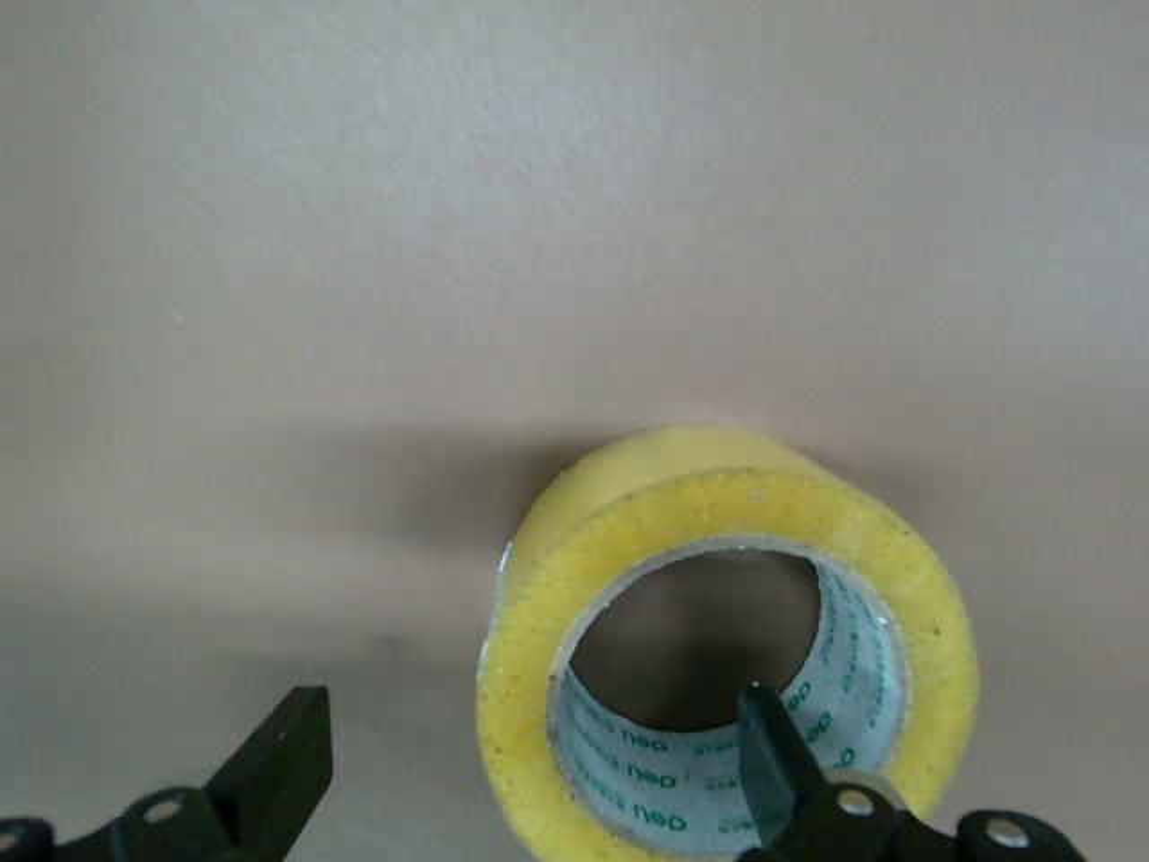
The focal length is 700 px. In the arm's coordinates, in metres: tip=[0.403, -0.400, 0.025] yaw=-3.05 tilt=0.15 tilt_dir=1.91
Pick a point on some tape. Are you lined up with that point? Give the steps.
Tape: pixel (593, 785)
Where the gripper would land: (536, 701)
Offset right in the picture: about 0.013 m
Offset up in the picture: about -0.014 m
Picture right, in the arm's axes = (cos(yaw), sin(yaw)) = (cos(-3.05), sin(-3.05)) = (-0.996, -0.091)
Picture up, in the arm's axes = (-sin(yaw), cos(yaw)) = (0.091, -0.996)
Move = offset right * picture right + offset up * picture up = 0.013 * (-0.996, -0.091) + (-0.014) * (0.091, -0.996) = (-0.014, 0.013) m
Goal = tip + move = (0.403, -0.400) + (-0.014, 0.013) = (0.389, -0.387) m
Length of the move = sqrt((-0.014)^2 + 0.013^2) = 0.019 m
Lined up (within 0.02 m)? 0.019 < 0.02, so yes
